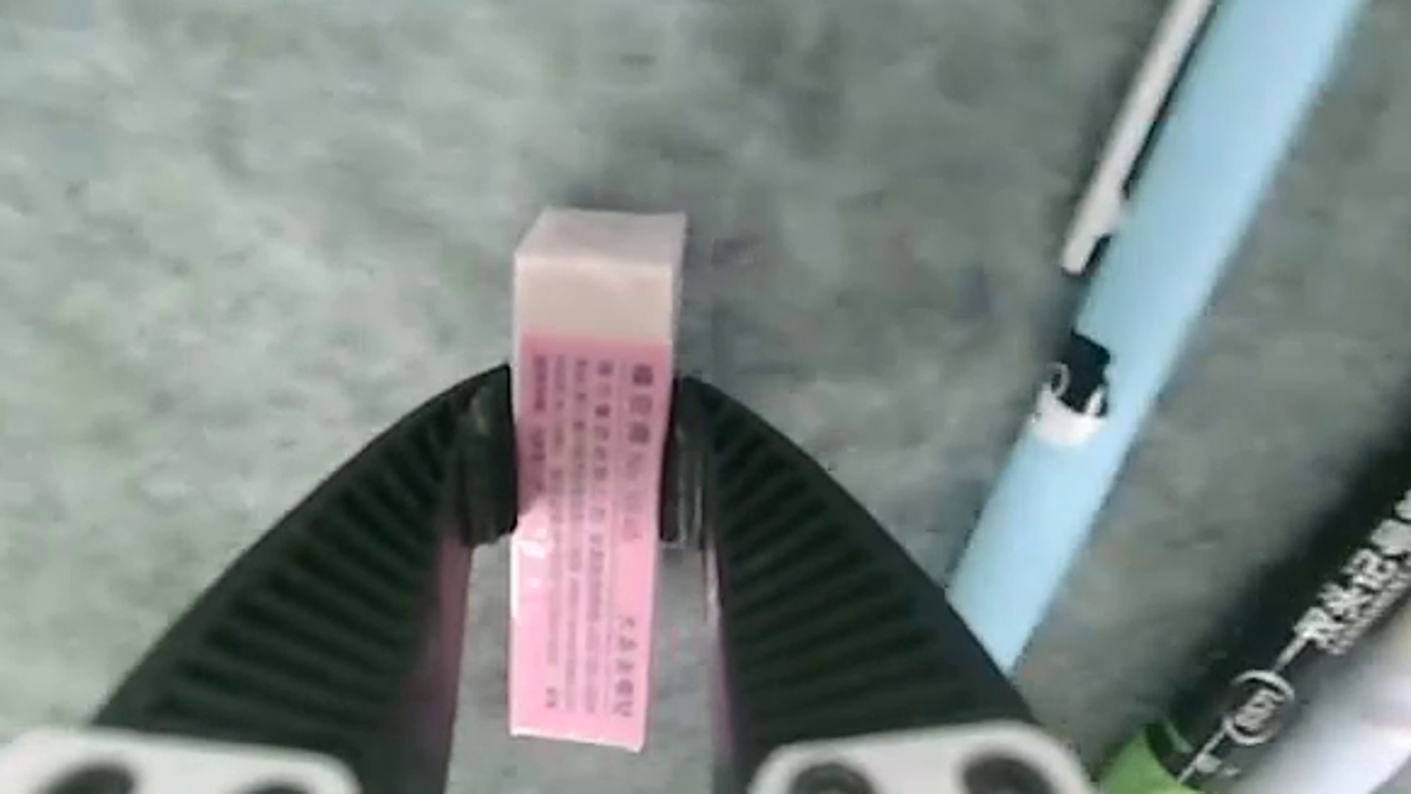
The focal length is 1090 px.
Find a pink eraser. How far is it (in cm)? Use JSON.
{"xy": [593, 302], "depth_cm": 10.8}
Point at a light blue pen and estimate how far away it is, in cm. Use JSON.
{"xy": [1217, 212], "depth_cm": 11.2}
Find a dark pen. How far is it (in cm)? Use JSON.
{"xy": [1290, 651], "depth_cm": 13.6}
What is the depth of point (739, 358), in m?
0.131
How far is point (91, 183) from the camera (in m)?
0.126
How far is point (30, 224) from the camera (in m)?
0.128
